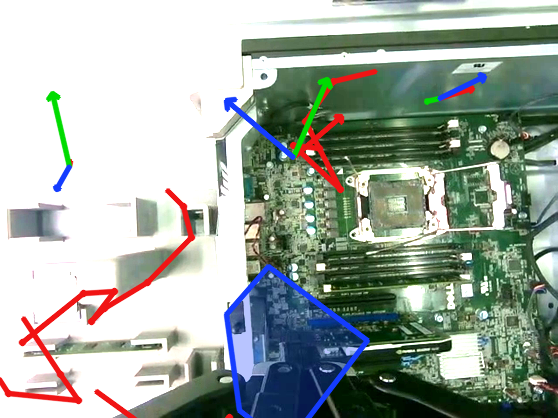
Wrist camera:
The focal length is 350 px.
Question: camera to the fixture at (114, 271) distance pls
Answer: 0.229 m

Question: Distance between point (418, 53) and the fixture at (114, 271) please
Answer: 0.241 m

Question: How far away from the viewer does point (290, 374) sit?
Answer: 0.109 m

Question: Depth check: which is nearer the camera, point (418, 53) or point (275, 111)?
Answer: Point (418, 53)

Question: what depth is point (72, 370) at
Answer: 0.359 m

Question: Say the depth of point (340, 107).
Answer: 0.320 m

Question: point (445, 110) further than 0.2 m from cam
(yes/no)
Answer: Yes

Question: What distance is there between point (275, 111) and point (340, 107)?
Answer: 0.060 m

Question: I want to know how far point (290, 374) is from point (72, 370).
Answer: 0.353 m

